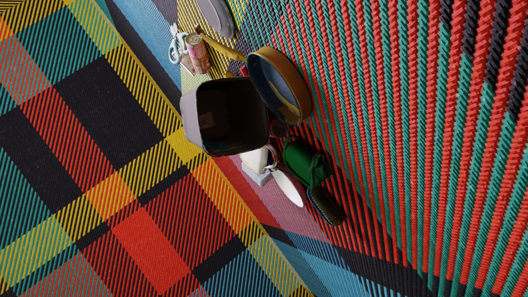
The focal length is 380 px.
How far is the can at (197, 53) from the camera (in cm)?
123.9
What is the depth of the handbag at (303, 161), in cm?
100.4
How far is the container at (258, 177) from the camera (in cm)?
149.1
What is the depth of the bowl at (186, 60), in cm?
137.6
